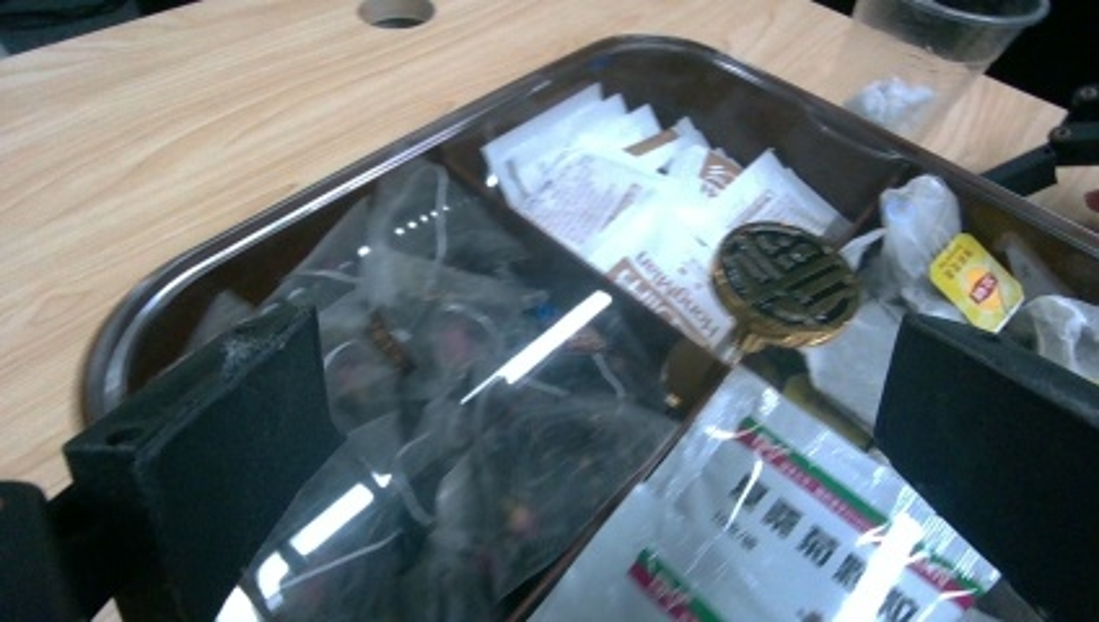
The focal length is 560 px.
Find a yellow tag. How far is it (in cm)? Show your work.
Location: (975, 283)
Opposite edges: (942, 250), (1009, 317)
Span in the image = sqrt((1009 - 942)**2 + (317 - 250)**2) = 95 px
Physical span ~ 3.2 cm
Distance = focal length * physical span / span in the image = 560 * 3.2 / 95 = 18.9 cm
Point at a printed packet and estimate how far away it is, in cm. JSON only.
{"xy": [781, 519], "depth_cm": 13.1}
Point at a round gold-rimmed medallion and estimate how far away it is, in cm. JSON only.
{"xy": [784, 276], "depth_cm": 12.6}
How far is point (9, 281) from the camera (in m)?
0.22
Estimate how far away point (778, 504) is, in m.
0.13
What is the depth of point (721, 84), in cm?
24.4
